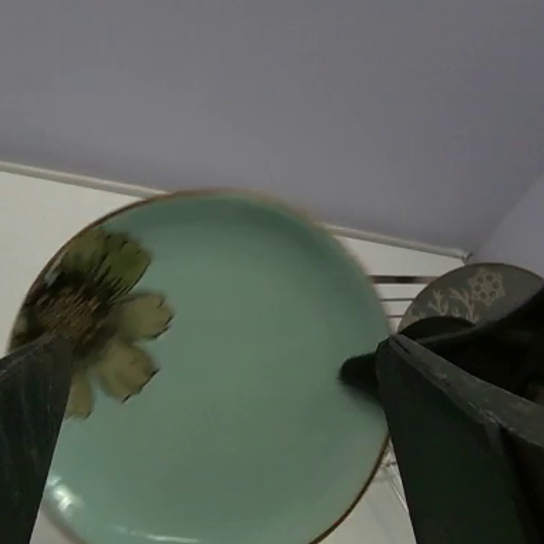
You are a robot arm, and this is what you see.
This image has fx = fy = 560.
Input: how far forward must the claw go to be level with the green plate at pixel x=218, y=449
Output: I'd say 0.028 m.
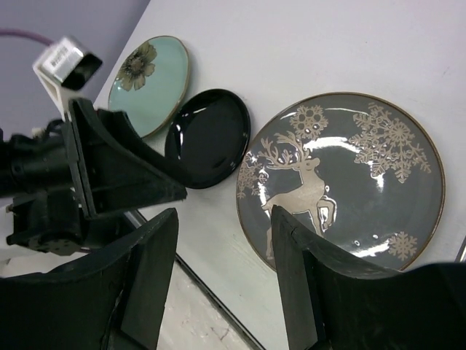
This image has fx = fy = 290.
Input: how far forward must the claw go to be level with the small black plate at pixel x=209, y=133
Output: I'd say 0.239 m.
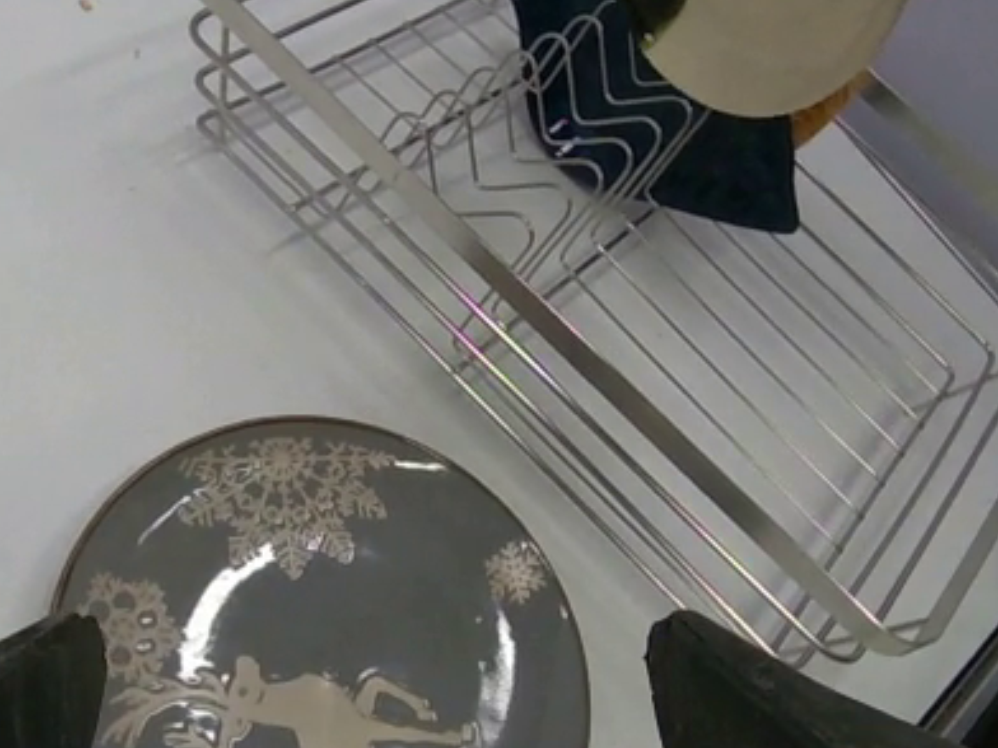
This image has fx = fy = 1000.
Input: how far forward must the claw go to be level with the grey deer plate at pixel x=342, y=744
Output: I'd say 0.088 m.
